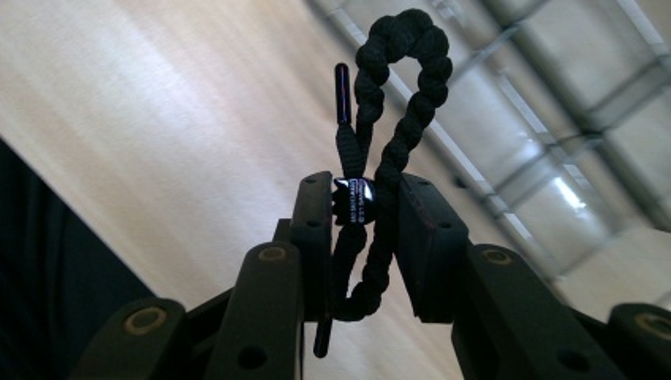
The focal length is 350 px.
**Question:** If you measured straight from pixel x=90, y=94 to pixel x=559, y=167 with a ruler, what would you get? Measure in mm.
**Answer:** Around 235 millimeters.

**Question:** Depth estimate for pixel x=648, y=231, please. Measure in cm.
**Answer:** Around 17.3 centimeters.

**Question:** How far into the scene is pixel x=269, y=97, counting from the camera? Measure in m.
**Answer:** Around 0.168 meters.

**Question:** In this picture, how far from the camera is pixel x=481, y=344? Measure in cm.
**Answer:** Around 6.4 centimeters.

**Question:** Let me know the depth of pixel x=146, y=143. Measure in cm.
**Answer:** Around 17.3 centimeters.

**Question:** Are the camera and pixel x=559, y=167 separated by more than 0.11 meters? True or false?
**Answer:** True.

